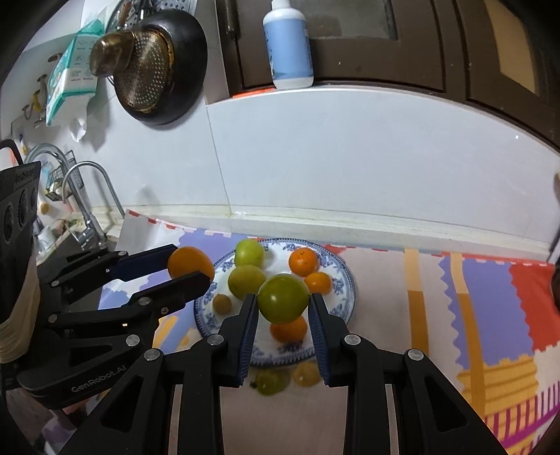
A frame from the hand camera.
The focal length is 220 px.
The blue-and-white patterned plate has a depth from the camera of 21.4cm.
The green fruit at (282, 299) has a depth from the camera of 10.5cm.
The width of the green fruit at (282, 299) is 2.5cm.
